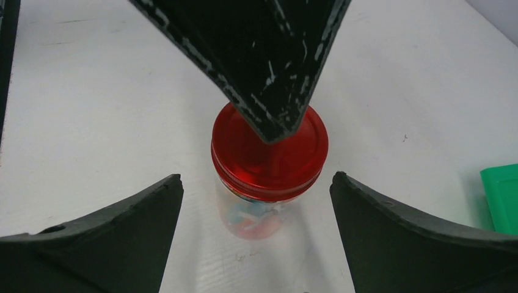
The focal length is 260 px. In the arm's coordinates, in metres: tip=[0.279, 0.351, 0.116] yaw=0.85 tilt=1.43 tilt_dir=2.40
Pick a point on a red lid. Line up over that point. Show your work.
Red lid: at (270, 172)
Going straight down, the gripper lands at: (257, 180)
Gap right in the image ~ 0.005 m
Gap up in the image ~ -0.005 m (as if seen from straight overhead; perspective puts the point's pixel above the landing spot)
Image right, in the arm's axes = (cos(yaw), sin(yaw)) = (cos(0.85), sin(0.85)) = (0.660, 0.751)
Image up, in the arm's axes = (-sin(yaw), cos(yaw)) = (-0.751, 0.660)
Move = gap right * image right + gap up * image up = 0.005 * (0.660, 0.751) + (-0.005) * (-0.751, 0.660) = (0.007, 0.000) m
Target = tip + move = (0.279, 0.351) + (0.007, 0.000) = (0.286, 0.351) m
Distance to move = sqrt(0.007**2 + 0.000**2) = 0.007 m
Lined up before the move (within 0.02 m)? 0.007 < 0.02, so yes
